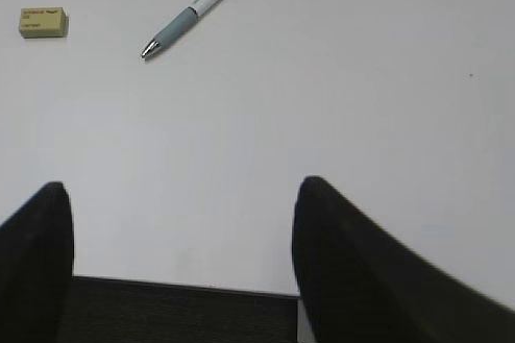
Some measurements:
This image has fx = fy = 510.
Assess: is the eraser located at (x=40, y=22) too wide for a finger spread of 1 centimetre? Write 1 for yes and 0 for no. 1
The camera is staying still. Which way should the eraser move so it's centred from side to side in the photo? right
